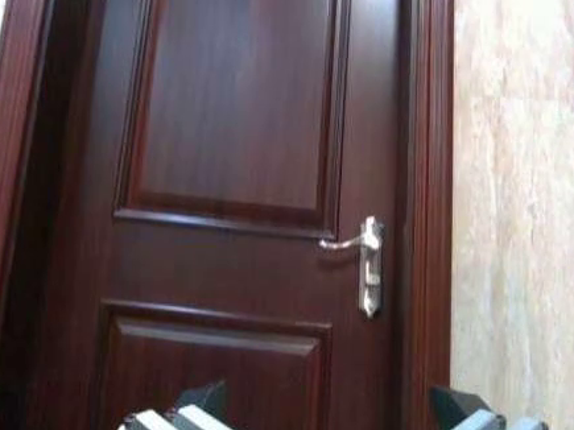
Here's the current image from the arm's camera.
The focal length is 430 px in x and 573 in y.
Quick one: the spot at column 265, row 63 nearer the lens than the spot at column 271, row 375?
no
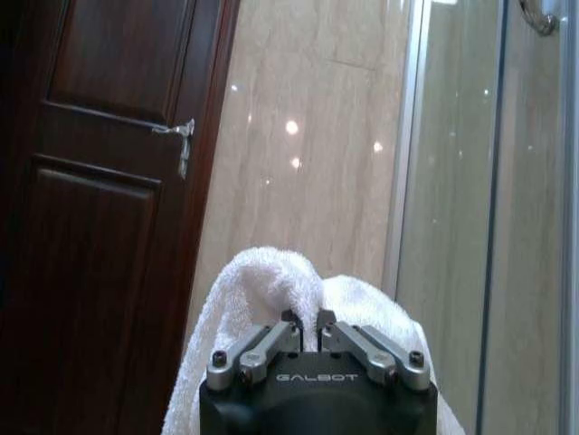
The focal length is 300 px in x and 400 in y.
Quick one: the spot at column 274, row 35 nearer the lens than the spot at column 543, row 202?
no
